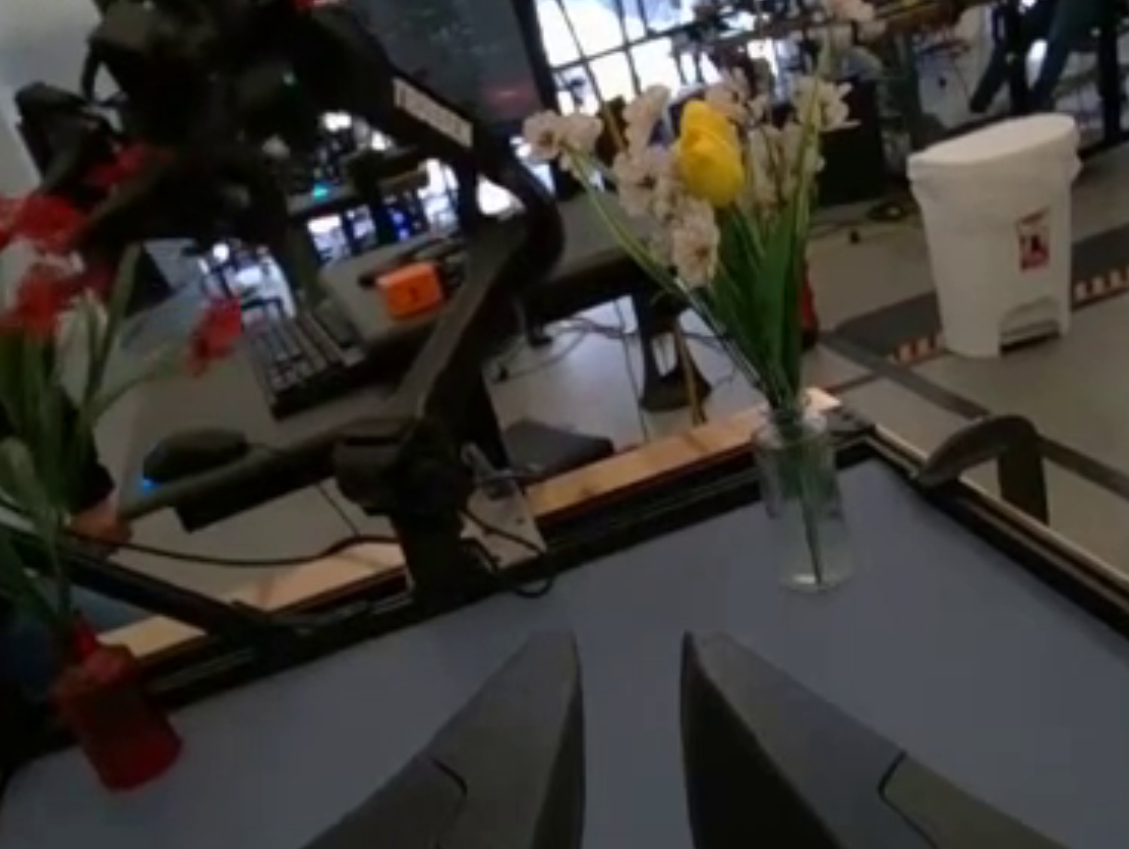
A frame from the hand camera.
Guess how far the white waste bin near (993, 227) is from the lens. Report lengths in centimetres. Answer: That's 284.6 cm.
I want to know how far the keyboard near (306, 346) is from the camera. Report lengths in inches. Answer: 50.0 in or so.
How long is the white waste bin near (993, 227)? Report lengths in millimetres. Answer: It's about 653 mm long.
